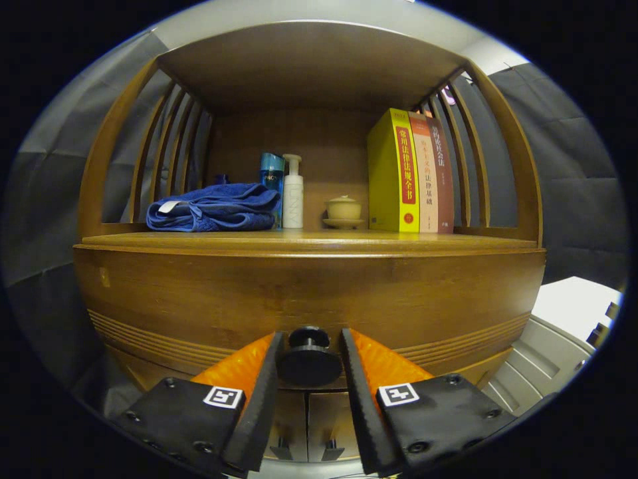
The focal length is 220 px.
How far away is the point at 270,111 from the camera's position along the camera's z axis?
492mm

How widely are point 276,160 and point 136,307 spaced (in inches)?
15.96

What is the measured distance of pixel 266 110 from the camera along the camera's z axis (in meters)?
0.487

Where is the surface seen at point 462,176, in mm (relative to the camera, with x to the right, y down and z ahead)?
(261, -133, 317)

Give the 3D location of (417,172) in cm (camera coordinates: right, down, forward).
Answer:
(17.6, -13.8, 34.6)

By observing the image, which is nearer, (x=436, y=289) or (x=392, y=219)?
(x=436, y=289)

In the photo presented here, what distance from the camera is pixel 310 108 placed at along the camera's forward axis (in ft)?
1.620

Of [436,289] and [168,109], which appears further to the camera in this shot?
[168,109]

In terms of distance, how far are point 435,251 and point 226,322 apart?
0.579 feet

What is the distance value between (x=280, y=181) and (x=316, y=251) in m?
0.351

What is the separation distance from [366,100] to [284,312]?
22.43 inches

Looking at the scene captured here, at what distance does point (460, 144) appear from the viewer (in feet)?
1.011

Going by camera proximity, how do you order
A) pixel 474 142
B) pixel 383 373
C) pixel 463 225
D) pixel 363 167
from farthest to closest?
pixel 363 167 → pixel 463 225 → pixel 474 142 → pixel 383 373

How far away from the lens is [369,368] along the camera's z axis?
3.67 inches

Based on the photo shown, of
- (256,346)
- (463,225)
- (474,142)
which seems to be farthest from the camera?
(463,225)

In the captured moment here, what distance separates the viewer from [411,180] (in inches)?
13.65

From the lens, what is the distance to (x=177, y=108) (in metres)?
0.291

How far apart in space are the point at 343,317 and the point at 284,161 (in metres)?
0.418

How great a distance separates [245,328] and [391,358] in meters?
0.109

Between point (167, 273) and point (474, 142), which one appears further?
point (474, 142)

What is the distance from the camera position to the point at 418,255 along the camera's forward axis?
15.5cm

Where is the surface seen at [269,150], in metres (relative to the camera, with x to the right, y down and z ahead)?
(-0.124, -0.263, 0.502)

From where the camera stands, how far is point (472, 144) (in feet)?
0.875
